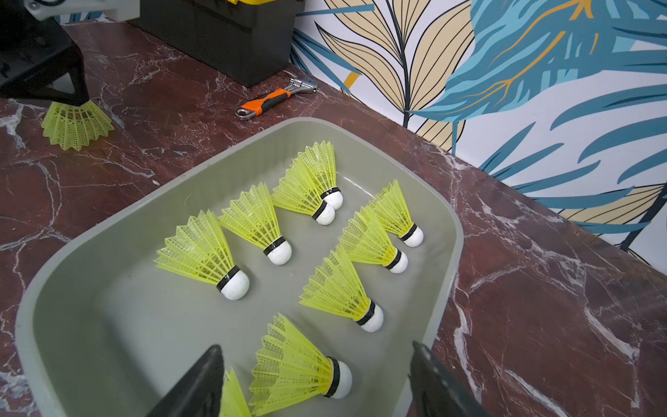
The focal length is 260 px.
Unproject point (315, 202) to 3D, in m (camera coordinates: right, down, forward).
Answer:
(-0.023, -0.006, 0.311)

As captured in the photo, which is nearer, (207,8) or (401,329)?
(401,329)

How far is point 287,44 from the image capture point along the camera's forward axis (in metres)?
0.51

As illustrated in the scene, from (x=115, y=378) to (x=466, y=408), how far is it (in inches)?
9.37

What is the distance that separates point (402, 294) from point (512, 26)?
41.6 cm

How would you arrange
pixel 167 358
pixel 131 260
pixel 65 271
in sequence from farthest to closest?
pixel 131 260 → pixel 167 358 → pixel 65 271

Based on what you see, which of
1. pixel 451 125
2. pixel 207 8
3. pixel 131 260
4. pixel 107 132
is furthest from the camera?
pixel 451 125

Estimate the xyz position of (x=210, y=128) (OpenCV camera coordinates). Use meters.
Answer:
(-0.190, -0.115, 0.385)

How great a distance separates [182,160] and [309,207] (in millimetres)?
186

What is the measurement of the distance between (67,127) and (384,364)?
433 millimetres

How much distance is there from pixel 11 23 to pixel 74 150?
161 mm

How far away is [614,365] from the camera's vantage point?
0.32m

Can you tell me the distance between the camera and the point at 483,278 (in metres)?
0.35

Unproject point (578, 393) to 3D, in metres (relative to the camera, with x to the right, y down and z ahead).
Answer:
(0.258, 0.183, 0.291)

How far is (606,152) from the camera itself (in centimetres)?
44.3

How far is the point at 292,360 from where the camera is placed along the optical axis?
0.18 metres

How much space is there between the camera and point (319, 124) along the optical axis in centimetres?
35.5

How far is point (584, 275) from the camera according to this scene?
40.6 centimetres

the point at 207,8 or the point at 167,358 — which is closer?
the point at 167,358

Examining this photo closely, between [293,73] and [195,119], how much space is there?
25.2 cm

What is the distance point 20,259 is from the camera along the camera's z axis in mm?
216

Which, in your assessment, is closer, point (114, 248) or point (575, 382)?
point (114, 248)

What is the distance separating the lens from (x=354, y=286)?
0.795ft
